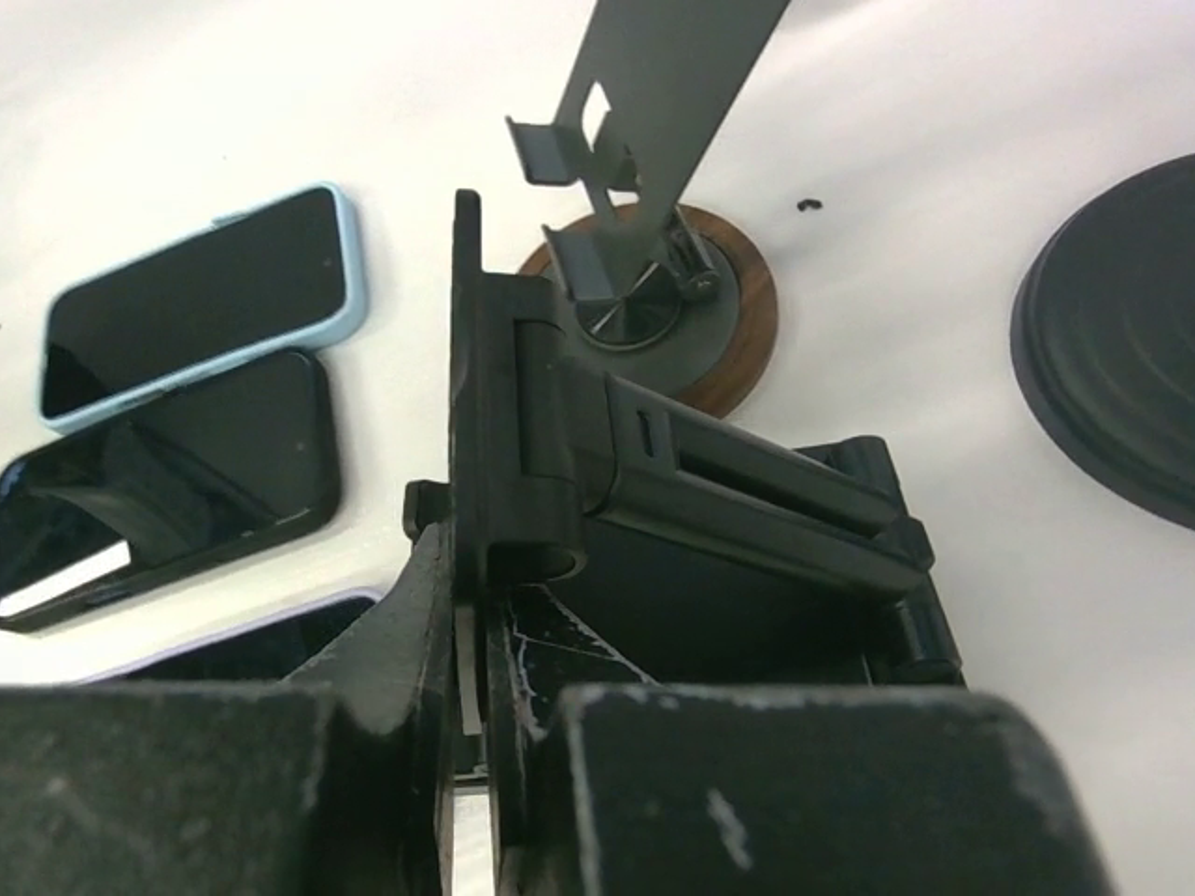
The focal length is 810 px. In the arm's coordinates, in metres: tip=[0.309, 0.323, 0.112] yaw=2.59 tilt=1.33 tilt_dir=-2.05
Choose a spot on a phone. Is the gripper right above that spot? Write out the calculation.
Phone: at (245, 290)
Going straight down, the gripper lands at: (574, 647)
Error right in the picture ≈ -0.125 m
Error up in the picture ≈ 0.147 m
Picture right, in the arm's axes = (cos(yaw), sin(yaw)) = (cos(2.59), sin(2.59)) = (-0.852, 0.524)
Picture up, in the arm's axes = (-sin(yaw), cos(yaw)) = (-0.524, -0.852)
Move = error right × picture right + error up × picture up = -0.125 × (-0.852, 0.524) + 0.147 × (-0.524, -0.852) = (0.029, -0.191) m
Target = tip + move = (0.309, 0.323) + (0.029, -0.191) = (0.338, 0.132) m
Length of the move = √(0.029² + (-0.191)²) = 0.193 m
Lined up (within 0.02 m)? 0.193 ≥ 0.02, so no
